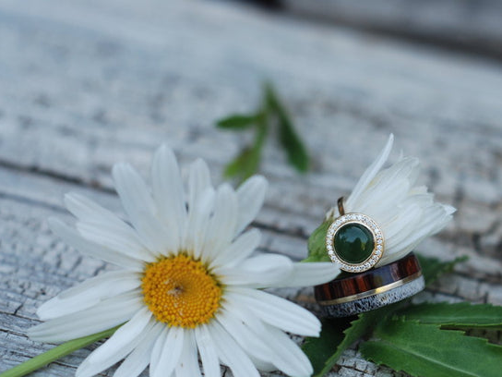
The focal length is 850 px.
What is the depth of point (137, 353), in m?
0.167
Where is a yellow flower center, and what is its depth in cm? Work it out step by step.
Location: (181, 291)
Edges: (143, 272), (216, 310)
Size in pixels = sqrt((216 - 143)^2 + (310 - 272)^2) = 82 px
Actual size ≈ 1.7 cm
Depth = focal length * actual size / size in pixels = 850 * 1.7 / 82 = 17.6 cm
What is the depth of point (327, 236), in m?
0.176
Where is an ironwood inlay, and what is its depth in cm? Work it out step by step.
Location: (367, 279)
Edges: (315, 296), (419, 263)
Size in pixels = sqrt((419 - 315)^2 + (296 - 263)^2) = 109 px
Actual size ≈ 2.3 cm
Depth = focal length * actual size / size in pixels = 850 * 2.3 / 109 = 17.9 cm
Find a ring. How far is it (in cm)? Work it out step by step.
Location: (371, 288)
Edges: (317, 303), (422, 273)
Size in pixels = sqrt((422 - 317)^2 + (303 - 273)^2) = 109 px
Actual size ≈ 2.2 cm
Depth = focal length * actual size / size in pixels = 850 * 2.2 / 109 = 17.2 cm
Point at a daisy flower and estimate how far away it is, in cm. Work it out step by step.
Location: (183, 287)
Edges: (53, 218), (310, 365)
Size in pixels = sqrt((310 - 53)^2 + (365 - 218)^2) = 296 px
Actual size ≈ 5.8 cm
Depth = focal length * actual size / size in pixels = 850 * 5.8 / 296 = 16.7 cm
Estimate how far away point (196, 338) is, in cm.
16.9
